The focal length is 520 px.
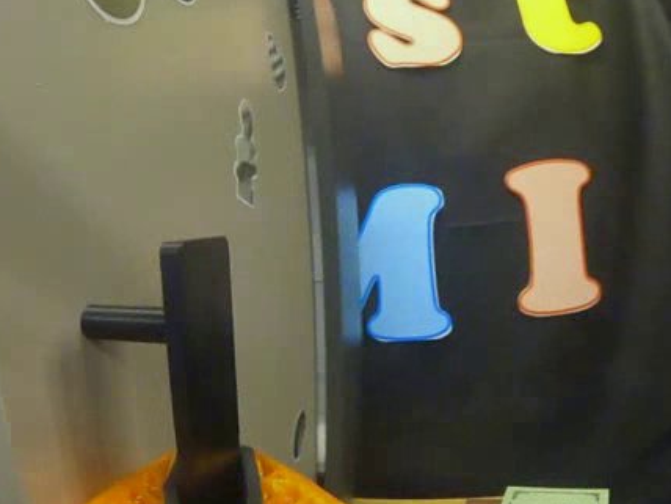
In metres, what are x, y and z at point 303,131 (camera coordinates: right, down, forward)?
(-0.023, -0.109, 0.389)

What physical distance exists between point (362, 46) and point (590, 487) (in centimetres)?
106.2

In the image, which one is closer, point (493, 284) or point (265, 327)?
point (265, 327)

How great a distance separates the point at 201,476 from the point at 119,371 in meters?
0.043

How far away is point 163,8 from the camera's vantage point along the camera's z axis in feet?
0.533

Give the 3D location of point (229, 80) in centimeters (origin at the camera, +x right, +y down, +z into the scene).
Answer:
(-4.9, -9.6, 23.0)

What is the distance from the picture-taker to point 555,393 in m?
0.824

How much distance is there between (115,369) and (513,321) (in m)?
0.811

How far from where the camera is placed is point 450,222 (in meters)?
0.856

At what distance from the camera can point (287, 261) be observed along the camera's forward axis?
31.5 centimetres

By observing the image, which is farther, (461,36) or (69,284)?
(461,36)

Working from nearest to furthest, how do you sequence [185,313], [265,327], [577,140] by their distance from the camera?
[185,313], [265,327], [577,140]

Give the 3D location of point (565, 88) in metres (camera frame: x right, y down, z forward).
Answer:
(0.449, -0.333, 0.832)

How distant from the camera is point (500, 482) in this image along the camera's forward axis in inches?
33.08

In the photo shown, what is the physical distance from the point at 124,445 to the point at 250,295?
0.122 metres

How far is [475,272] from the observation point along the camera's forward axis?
2.787ft

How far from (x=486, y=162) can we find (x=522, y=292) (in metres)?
0.260

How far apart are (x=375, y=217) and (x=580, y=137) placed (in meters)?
0.425

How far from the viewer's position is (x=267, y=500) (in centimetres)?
11.3

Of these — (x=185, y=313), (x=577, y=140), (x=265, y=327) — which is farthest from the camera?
(x=577, y=140)

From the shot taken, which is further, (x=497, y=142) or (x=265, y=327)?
(x=497, y=142)

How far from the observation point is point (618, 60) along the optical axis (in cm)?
81.1

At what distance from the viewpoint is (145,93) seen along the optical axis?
0.493ft
